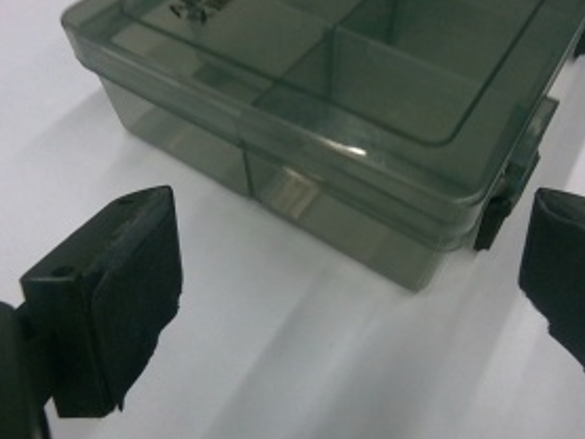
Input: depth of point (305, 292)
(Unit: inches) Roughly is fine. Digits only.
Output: 6
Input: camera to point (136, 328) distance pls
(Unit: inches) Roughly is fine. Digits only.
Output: 3
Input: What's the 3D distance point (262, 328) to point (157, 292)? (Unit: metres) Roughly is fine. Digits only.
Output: 0.05
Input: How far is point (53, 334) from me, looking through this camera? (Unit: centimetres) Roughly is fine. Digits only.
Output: 7
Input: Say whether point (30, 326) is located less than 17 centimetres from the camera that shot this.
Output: yes
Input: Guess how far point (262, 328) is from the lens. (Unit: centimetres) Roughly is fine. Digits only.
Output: 14
